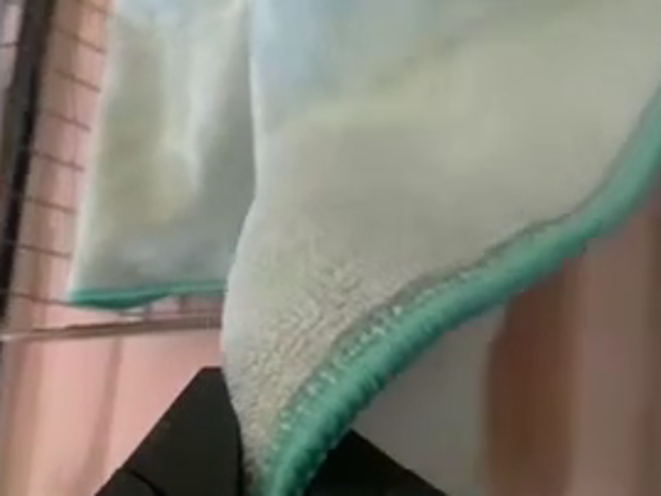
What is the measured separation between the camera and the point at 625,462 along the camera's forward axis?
42.2 centimetres

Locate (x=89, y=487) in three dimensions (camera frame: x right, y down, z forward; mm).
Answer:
(-155, 155, 493)

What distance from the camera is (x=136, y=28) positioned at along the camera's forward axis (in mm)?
492

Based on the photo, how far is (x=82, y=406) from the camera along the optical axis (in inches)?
19.95

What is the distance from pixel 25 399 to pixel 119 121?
204mm

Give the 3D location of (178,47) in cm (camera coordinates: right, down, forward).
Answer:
(-9.2, -12.1, 47.6)

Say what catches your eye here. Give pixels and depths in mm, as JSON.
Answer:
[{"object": "teal-stitched hem", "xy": [305, 445], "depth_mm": 80}]

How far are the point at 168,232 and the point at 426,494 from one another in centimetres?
39.3

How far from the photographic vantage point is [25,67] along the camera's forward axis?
1.834ft

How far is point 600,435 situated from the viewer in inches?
16.84

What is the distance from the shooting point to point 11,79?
0.560 m

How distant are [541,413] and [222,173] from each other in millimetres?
212

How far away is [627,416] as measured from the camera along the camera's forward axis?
42.7cm

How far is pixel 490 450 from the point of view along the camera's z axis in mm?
439
